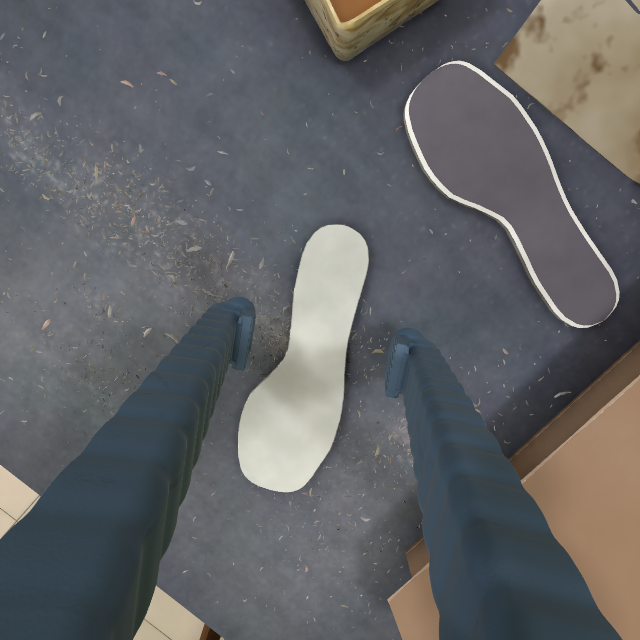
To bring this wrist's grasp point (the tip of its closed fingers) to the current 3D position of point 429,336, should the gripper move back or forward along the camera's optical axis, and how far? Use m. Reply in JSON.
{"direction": "forward", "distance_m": 0.051}

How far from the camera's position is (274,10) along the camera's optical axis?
1.024 feet

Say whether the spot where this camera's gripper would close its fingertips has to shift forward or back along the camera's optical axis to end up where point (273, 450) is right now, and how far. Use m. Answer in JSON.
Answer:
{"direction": "forward", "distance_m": 0.063}

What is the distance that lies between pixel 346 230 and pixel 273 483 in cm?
23.5

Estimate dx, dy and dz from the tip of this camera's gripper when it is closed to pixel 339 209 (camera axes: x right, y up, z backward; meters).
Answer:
(0.016, 0.110, -0.034)

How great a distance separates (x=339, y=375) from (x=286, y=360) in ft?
0.157

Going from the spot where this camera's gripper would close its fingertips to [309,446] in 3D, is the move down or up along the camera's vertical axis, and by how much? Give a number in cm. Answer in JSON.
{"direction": "down", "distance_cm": 9.5}

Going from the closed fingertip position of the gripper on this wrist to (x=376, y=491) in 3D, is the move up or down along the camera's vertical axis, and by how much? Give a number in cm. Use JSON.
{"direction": "down", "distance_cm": 14.2}

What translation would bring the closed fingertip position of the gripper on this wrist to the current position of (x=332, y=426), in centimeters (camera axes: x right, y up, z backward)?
(1.1, -7.6, -5.8)

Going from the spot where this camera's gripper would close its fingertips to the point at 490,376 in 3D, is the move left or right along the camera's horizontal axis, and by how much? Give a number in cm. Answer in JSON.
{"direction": "right", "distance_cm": 15.0}

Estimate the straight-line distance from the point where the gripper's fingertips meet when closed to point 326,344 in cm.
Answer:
4.6

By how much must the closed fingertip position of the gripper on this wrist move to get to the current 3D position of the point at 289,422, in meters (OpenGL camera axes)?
(-0.028, -0.072, -0.058)

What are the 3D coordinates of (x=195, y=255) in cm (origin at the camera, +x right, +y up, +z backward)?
(-10.6, 5.5, -34.5)

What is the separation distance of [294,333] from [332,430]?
94 millimetres

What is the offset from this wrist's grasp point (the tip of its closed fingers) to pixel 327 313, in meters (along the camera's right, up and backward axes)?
(0.006, 0.024, -0.041)

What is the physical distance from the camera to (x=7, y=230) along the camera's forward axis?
1.131 ft

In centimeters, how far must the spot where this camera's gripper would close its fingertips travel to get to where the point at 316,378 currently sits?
6.0

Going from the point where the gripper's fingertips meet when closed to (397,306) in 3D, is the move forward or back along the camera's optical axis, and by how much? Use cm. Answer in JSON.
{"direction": "forward", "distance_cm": 4.7}

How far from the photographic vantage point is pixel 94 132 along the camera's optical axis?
330 mm

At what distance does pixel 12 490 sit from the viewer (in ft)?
4.477
